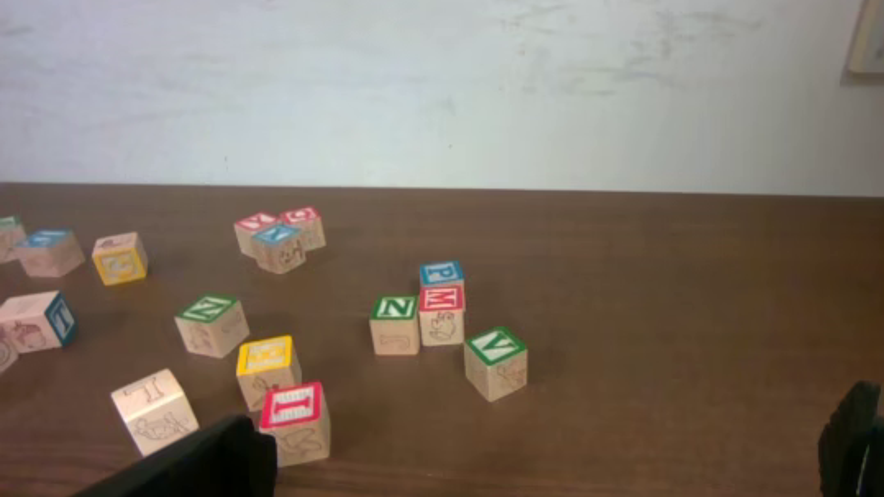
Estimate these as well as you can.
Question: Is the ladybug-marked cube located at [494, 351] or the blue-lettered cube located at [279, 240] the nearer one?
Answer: ladybug-marked cube

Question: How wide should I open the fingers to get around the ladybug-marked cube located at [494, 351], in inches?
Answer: 1.6

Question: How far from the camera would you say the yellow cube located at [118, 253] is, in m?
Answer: 0.439

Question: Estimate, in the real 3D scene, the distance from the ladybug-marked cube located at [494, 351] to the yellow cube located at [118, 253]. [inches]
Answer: 13.5

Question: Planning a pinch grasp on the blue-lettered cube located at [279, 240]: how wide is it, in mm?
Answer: 40

